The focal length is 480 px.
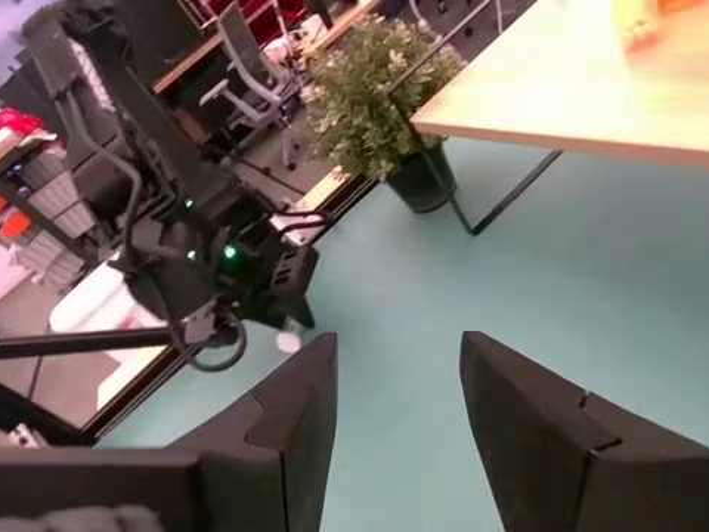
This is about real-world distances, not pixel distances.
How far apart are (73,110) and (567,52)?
16.52 inches

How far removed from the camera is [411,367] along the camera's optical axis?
16.60 inches

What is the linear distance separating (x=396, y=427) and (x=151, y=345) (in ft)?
1.232

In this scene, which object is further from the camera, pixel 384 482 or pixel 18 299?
pixel 18 299

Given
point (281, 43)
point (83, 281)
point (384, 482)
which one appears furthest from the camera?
point (281, 43)

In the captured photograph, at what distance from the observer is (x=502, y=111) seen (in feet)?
1.120

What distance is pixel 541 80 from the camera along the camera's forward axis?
34.2cm

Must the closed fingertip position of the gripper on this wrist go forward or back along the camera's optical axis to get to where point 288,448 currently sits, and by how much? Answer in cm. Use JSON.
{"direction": "back", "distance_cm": 4.9}

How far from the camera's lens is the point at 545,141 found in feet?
0.978

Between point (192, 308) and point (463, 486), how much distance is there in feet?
0.833

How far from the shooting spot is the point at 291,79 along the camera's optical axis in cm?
336.3

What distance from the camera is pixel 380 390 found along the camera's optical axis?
422mm

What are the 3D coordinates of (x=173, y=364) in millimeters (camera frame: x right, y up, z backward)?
(-245, -133, -644)

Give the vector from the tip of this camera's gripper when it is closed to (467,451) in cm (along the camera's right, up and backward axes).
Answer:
(7.0, -11.3, -22.9)

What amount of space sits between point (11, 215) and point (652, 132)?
101.60 inches

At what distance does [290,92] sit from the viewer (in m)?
3.380

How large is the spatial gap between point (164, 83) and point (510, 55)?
3.516 m

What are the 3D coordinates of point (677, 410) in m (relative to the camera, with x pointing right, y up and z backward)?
(0.192, -0.086, -0.282)

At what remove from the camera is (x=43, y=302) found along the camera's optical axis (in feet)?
14.255

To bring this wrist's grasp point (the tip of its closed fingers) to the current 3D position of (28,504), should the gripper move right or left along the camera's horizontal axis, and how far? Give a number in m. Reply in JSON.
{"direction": "left", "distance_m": 0.035}

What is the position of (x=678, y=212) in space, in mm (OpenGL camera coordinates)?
(259, 43, -380)

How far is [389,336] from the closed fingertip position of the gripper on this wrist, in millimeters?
360

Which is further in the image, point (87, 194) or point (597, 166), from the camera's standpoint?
point (597, 166)

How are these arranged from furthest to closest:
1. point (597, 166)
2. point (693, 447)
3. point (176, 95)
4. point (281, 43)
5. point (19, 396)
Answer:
point (176, 95) → point (281, 43) → point (19, 396) → point (597, 166) → point (693, 447)

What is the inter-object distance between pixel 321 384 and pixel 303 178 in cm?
319.2

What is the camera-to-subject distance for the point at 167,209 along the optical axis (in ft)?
1.324

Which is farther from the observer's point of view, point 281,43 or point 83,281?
point 281,43
